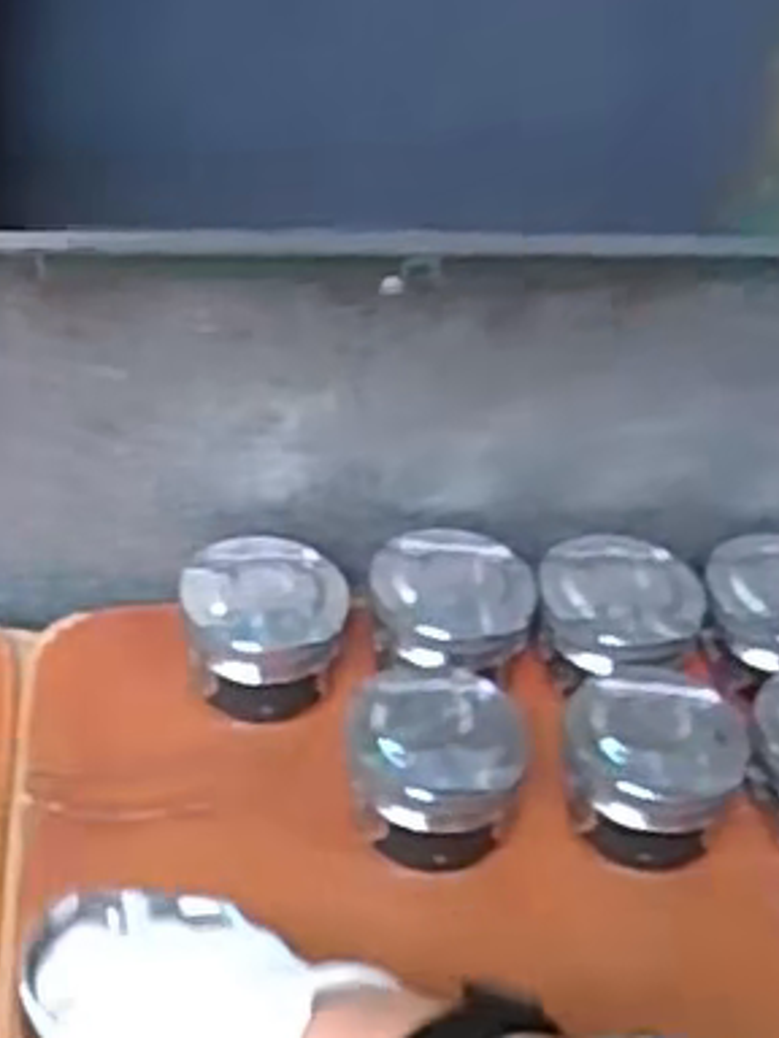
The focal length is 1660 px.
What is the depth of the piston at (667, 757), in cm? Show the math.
Edge pixels: (655, 670), (655, 870)
Actual size ≈ 9.6 cm
Size in the image = 870 - 670 = 200 px
Distance = focal length * actual size / size in the image = 1660 * 9.6 / 200 = 79.7 cm
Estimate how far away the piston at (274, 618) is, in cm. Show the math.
Edge pixels: (263, 535), (263, 723)
Actual size ≈ 9.7 cm
Size in the image = 723 - 535 = 188 px
Distance = focal length * actual size / size in the image = 1660 * 9.7 / 188 = 85.6 cm
